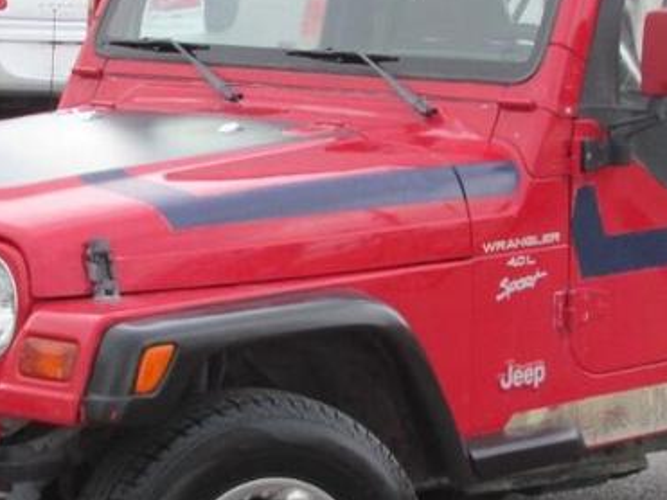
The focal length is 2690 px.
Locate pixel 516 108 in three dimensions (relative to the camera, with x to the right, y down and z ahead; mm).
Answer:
(407, -313, 5984)

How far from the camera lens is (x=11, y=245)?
5.20 m

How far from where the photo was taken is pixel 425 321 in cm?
568

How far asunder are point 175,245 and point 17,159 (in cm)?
63

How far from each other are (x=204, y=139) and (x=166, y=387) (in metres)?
0.99

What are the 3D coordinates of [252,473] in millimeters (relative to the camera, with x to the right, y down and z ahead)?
(-158, 437, 5245)

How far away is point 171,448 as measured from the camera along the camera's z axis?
16.9ft

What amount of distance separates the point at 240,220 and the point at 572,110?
3.13ft

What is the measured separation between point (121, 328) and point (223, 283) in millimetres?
339

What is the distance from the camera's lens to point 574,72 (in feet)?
19.7

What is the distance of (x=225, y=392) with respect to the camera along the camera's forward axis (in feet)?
17.6

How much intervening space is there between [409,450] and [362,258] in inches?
20.9

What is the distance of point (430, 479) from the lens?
5.87 metres

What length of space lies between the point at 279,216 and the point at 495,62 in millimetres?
869

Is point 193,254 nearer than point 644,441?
Yes

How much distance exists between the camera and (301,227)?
5.48m

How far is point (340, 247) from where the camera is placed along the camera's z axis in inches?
218

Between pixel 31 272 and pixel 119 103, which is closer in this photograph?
pixel 31 272

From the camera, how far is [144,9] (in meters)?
6.80

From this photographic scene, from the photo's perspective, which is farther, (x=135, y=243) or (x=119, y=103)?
(x=119, y=103)

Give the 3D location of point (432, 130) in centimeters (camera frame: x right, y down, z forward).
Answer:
(22, -27, 602)
